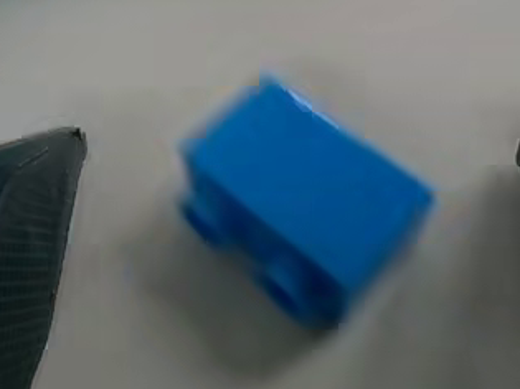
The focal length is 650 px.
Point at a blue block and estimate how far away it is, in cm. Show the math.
Pixel: (299, 198)
Opposite edges: (209, 126), (381, 270)
Size in the image = sqrt((381 - 209)^2 + (270 - 126)^2) = 224 px
Physical size: about 3.5 cm
Distance from the camera = focal length * physical size / size in the image = 650 * 3.5 / 224 = 10.2 cm
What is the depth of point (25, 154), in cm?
8.5
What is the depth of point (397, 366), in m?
0.097
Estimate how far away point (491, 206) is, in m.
0.112
